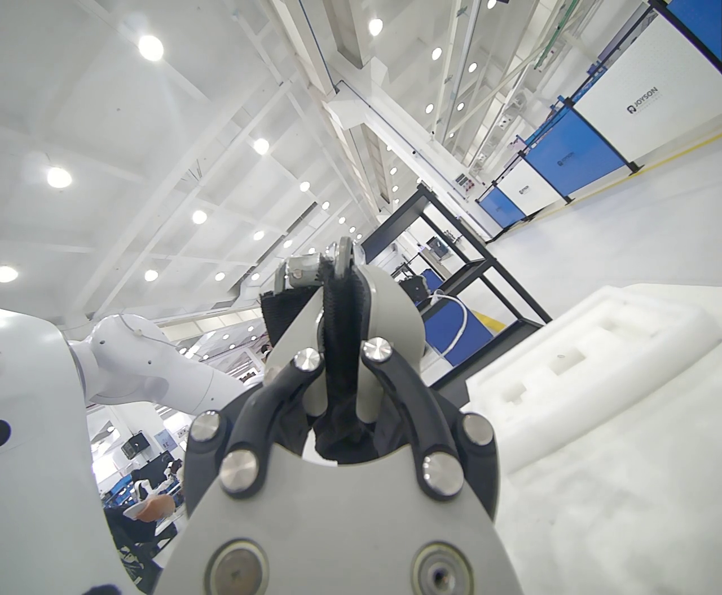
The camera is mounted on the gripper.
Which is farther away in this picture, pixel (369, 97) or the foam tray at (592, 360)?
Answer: Looks like pixel (369, 97).
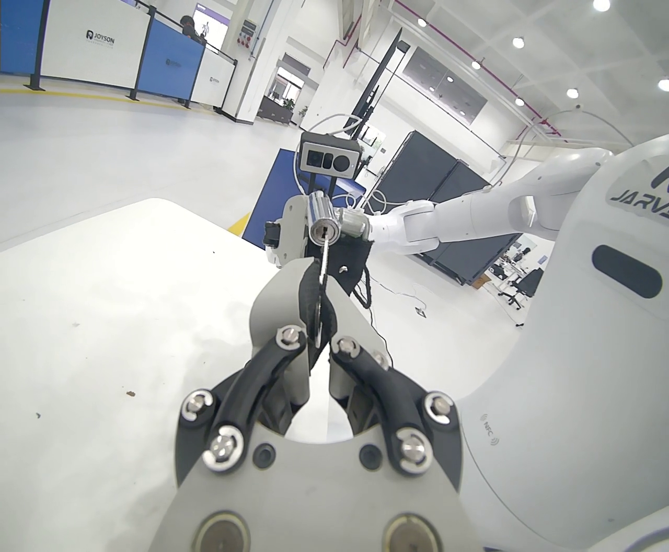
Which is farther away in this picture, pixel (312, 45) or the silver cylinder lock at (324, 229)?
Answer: Looks like pixel (312, 45).
